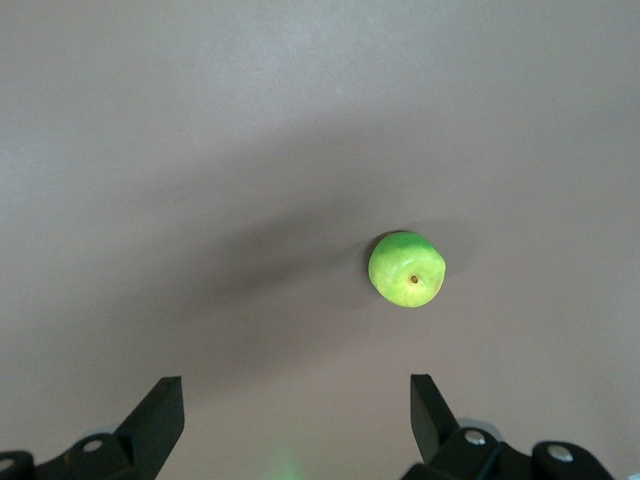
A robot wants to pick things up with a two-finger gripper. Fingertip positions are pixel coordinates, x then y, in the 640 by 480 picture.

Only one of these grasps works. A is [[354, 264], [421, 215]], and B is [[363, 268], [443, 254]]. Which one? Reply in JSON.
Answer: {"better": "B", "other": "slips"}

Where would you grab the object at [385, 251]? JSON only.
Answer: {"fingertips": [[370, 287], [439, 245]]}

